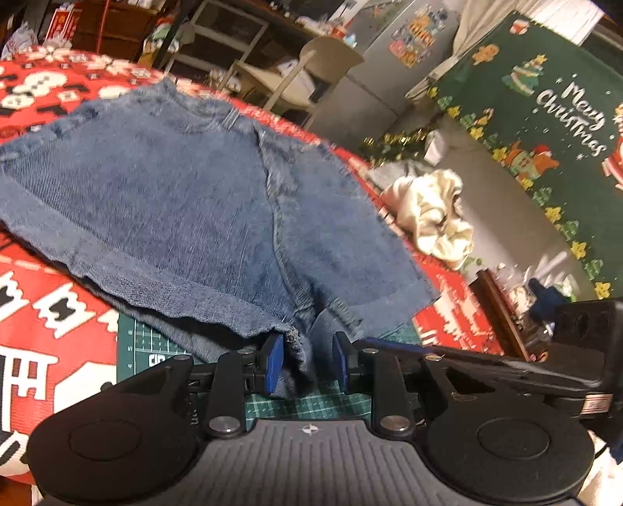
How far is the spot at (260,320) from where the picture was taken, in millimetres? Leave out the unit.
166
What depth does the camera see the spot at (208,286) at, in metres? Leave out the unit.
0.187
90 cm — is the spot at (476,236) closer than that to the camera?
no
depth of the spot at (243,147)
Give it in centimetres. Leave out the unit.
32.1
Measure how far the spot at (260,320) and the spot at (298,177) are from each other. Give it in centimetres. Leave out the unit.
24.6
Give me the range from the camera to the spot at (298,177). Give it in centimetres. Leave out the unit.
36.1
